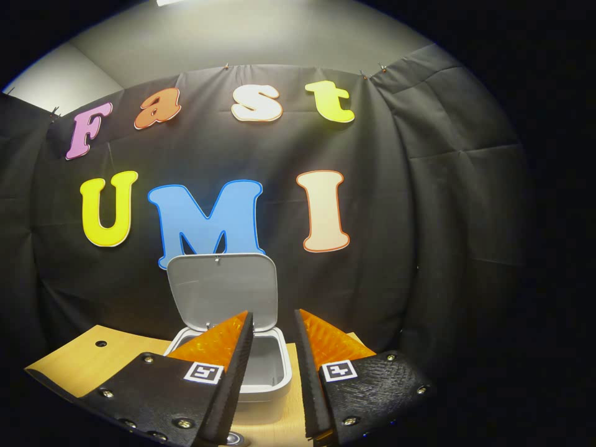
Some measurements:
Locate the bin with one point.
(287, 372)
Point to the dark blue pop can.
I can't answer that: there isn't a dark blue pop can in the photo.
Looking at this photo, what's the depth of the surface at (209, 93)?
~51.6 cm.
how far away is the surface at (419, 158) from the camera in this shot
~64.4 cm.
